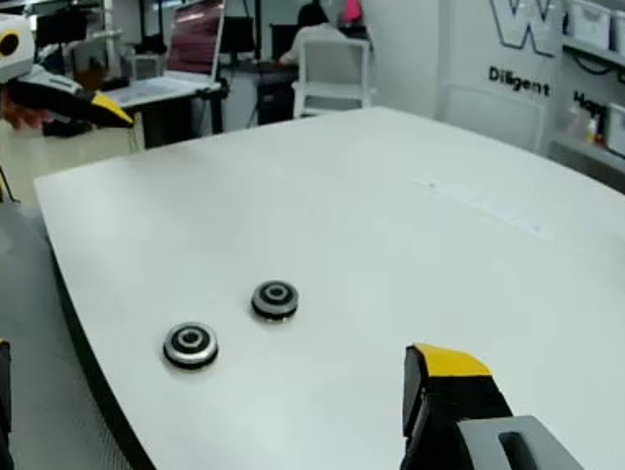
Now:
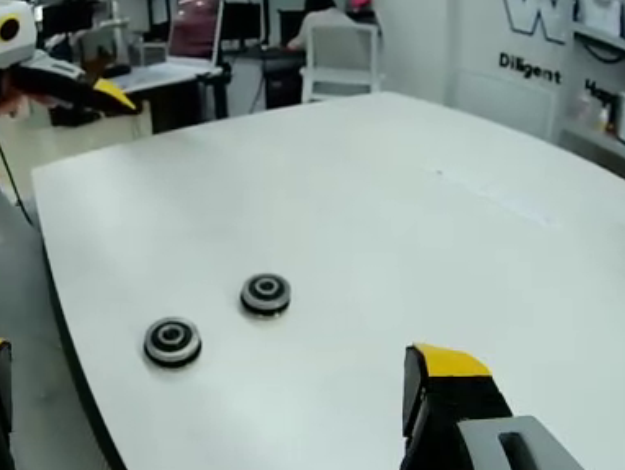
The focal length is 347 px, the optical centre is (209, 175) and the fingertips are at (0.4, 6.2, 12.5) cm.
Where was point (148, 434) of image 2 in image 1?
[171, 432]
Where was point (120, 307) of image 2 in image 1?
[136, 312]
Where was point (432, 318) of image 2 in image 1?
[430, 324]
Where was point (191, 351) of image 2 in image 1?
[208, 354]
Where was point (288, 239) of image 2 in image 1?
[291, 249]
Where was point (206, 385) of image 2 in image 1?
[224, 386]
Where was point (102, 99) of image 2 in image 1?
[99, 113]
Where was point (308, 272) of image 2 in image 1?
[312, 280]
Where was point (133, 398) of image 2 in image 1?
[155, 398]
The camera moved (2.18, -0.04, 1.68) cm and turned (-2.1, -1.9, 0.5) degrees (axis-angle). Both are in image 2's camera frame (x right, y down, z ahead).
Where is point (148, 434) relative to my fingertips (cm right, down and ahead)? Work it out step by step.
Same point in image 1: (171, 432)
Lens distortion: too large to triangulate
Depth by eye ≈ 17.8 cm
Right of the camera ≈ -4.0 cm
Down from the camera ≈ 17.0 cm
Offset = (right, down, depth) - fingertips = (-4.0, 17.0, 17.8) - (0.4, 6.2, 12.5) = (-4.4, 10.8, 5.3) cm
Between the fingers? no
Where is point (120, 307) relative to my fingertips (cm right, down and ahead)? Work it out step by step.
Same point in image 1: (136, 312)
Lens distortion: small
With the camera's turn undone = (136, 312) rotated by (2.1, 1.9, -0.5) degrees = (150, 297)
Parallax in x = 150 - 120 = 30 px
Pixels from centre = 150 - 209 = -59 px
Depth = (focal length · move right - pixels from centre · move ahead) / parallax = (347 · 2.18 - (-59) · 1.68) / 30 = (756.46 - (-99.12)) / 30 = 855.58 / 30 = 28.5 cm
Right of the camera ≈ -7.9 cm
Down from the camera ≈ 11.7 cm
Offset = (right, down, depth) - fingertips = (-7.9, 11.7, 28.5) - (0.4, 6.2, 12.5) = (-8.3, 5.5, 16.0) cm
Between the fingers? no
